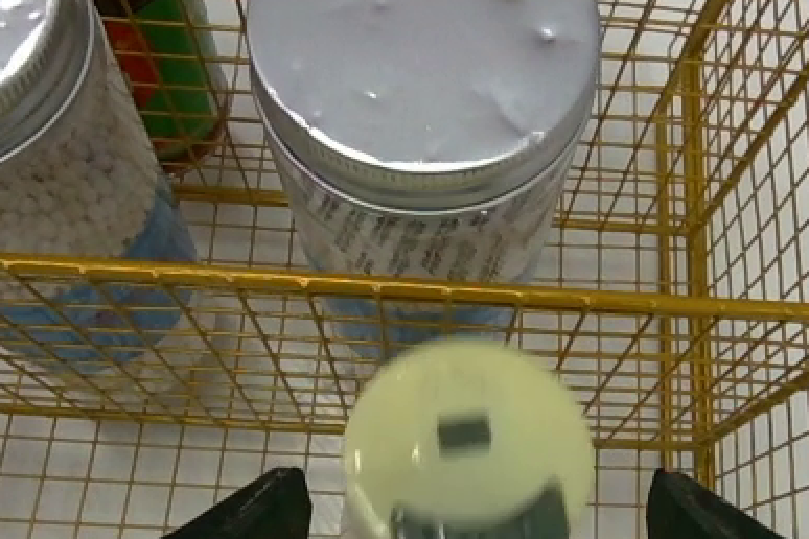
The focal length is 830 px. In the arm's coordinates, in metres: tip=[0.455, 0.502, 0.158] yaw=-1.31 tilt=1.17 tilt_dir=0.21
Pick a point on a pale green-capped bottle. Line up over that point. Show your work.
Pale green-capped bottle: pixel (467, 483)
Spot straight below the gripper: (473, 485)
Error right in the picture ≈ -0.001 m
Error up in the picture ≈ 0.000 m
Picture right, in the arm's axes = (cos(yaw), sin(yaw)) = (cos(-1.31), sin(-1.31)) = (0.258, -0.966)
Picture up, in the arm's axes = (-sin(yaw), cos(yaw)) = (0.966, 0.258)
Move = error right * picture right + error up * picture up = -0.001 * (0.258, -0.966) + 0.000 * (0.966, 0.258) = (0.000, 0.001) m
New position = tip + move = (0.455, 0.502) + (0.000, 0.001) = (0.455, 0.503) m
Length of the move = sqrt(0.000^2 + 0.001^2) = 0.001 m
Lined up to begin with (within 0.02 m)? 0.001 < 0.02, so yes
